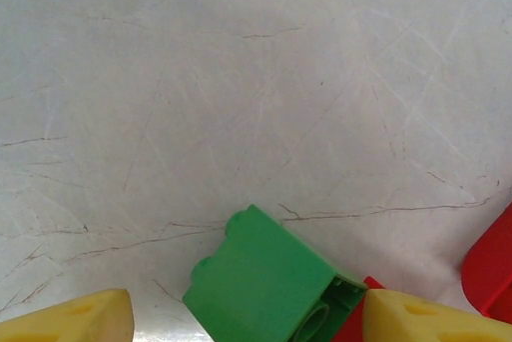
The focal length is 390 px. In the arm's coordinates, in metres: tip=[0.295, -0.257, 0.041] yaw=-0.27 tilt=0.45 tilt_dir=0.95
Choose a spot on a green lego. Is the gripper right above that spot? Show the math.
Green lego: pixel (271, 302)
Where the gripper would land: (247, 309)
Offset right in the picture ≈ 0.006 m
Offset up in the picture ≈ 0.002 m
Picture right, in the arm's axes = (cos(yaw), sin(yaw)) = (cos(-0.27), sin(-0.27)) = (0.964, -0.267)
Picture up, in the arm's axes = (-sin(yaw), cos(yaw)) = (0.267, 0.964)
Move = offset right × picture right + offset up × picture up = 0.006 × (0.964, -0.267) + 0.002 × (0.267, 0.964) = (0.006, 0.000) m
New position = tip + move = (0.295, -0.257) + (0.006, 0.000) = (0.301, -0.257) m
Distance to move = √(0.006² + 0.000²) = 0.006 m
Lined up (within 0.02 m)? 0.006 < 0.02, so yes
